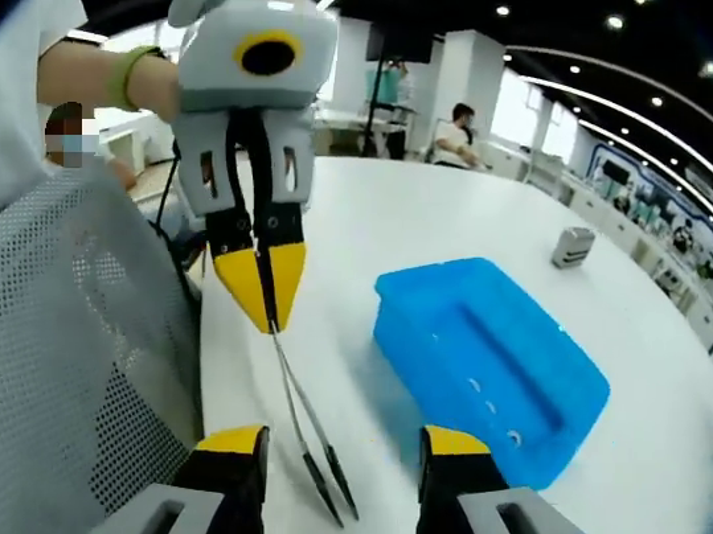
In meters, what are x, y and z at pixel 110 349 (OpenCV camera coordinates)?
(-0.140, 0.043, 0.108)

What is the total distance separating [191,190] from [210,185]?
0.01 meters

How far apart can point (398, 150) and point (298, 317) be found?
248.8 centimetres

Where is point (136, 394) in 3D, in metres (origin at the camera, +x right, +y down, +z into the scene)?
(-0.127, 0.071, 0.112)

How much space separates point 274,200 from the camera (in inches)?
5.39

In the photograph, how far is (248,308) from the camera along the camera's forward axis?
0.13 metres

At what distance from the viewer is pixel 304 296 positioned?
238 millimetres

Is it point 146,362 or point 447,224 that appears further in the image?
point 447,224

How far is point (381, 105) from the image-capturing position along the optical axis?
63.84 inches

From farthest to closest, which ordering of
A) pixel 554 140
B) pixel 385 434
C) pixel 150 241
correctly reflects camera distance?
pixel 554 140
pixel 150 241
pixel 385 434

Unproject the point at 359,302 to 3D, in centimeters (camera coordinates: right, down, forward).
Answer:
(0.2, 3.0, 24.1)

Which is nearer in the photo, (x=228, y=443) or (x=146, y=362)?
(x=228, y=443)

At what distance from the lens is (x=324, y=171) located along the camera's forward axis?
56.6 centimetres

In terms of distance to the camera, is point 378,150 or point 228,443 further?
point 378,150

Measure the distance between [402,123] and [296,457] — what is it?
95.77 inches

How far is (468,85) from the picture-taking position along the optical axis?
3003mm

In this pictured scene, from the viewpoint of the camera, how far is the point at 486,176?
85.2 centimetres

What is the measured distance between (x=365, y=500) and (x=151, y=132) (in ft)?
15.50

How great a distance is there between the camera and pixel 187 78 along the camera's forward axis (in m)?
0.09

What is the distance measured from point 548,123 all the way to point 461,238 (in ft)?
21.25

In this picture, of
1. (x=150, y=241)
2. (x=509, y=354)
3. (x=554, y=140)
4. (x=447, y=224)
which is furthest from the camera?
(x=554, y=140)

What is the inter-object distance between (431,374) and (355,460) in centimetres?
6.6

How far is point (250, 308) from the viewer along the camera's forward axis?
13.2 centimetres
